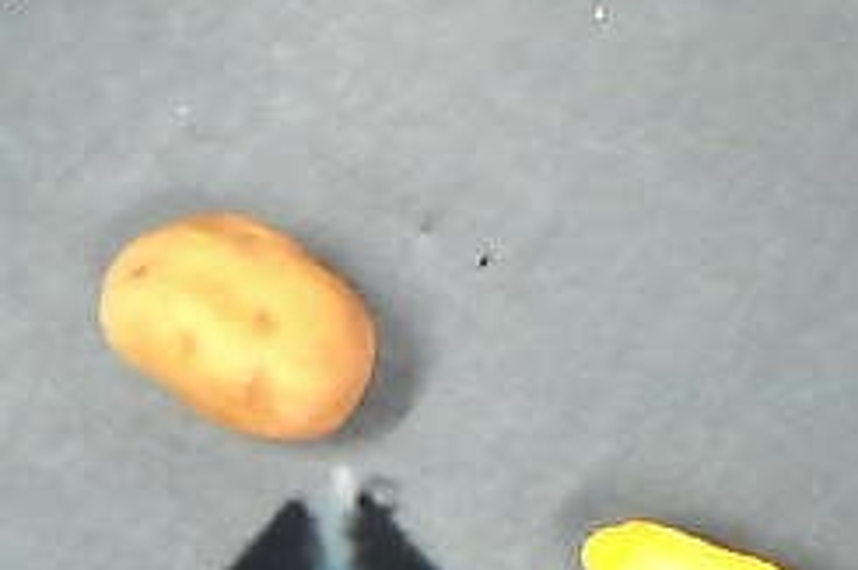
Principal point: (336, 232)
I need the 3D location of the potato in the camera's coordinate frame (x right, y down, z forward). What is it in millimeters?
-36, 23, 479

